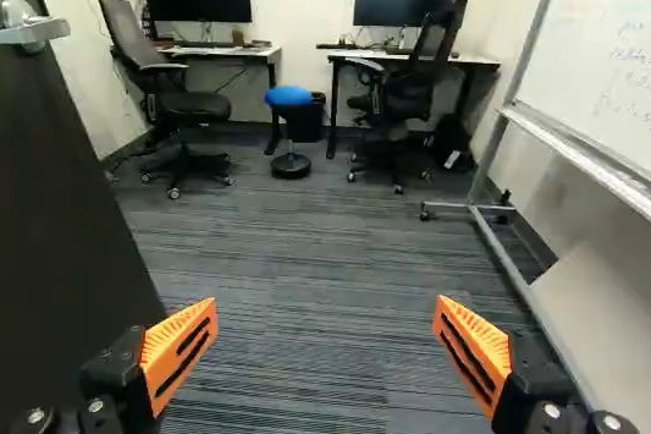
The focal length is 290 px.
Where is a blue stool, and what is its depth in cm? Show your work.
Pixel: (290, 103)
Edge pixels: (288, 86), (288, 177)
Apparent size = 177 - 86 = 91 px
Actual size ≈ 60.7 cm
Depth = focal length × actual size / apparent size = 290 × 60.7 / 91 = 193.4 cm
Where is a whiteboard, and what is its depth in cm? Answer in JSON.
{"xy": [613, 67], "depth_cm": 85.9}
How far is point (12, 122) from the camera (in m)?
0.445
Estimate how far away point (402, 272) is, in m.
1.448
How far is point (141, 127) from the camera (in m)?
2.635
